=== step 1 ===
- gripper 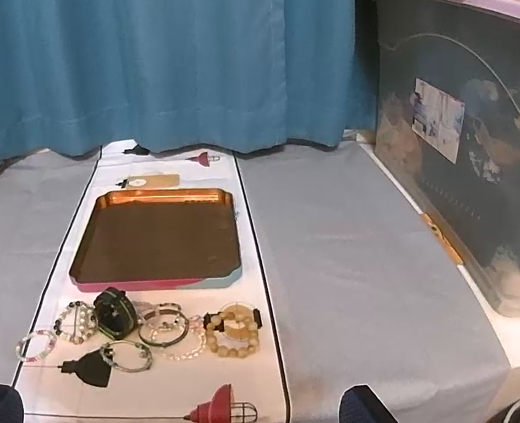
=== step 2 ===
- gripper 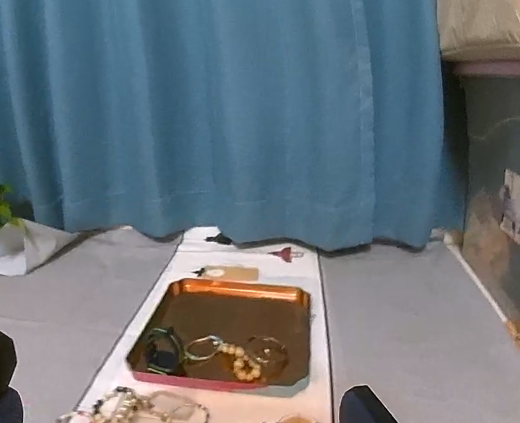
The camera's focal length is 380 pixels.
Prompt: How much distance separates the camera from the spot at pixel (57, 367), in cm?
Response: 46.2

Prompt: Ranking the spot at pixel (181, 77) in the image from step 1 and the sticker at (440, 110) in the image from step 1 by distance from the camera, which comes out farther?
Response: spot at pixel (181, 77) in the image from step 1

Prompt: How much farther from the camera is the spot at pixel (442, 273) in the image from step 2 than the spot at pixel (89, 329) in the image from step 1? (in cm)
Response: 32.1

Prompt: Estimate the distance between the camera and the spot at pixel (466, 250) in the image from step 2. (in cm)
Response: 81.8

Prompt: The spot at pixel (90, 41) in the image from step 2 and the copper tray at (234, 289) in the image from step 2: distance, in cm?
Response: 66.2

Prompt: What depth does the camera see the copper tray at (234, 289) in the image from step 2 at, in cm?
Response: 68.3

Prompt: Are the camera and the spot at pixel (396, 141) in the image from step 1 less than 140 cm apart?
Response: yes

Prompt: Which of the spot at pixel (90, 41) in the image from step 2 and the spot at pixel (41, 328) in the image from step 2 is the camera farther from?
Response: spot at pixel (90, 41) in the image from step 2

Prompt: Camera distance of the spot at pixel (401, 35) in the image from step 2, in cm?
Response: 69.6

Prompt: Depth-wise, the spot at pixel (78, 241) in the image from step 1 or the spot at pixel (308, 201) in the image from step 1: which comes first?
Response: spot at pixel (78, 241) in the image from step 1

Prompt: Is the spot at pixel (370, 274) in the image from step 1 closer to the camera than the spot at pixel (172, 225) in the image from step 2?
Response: yes

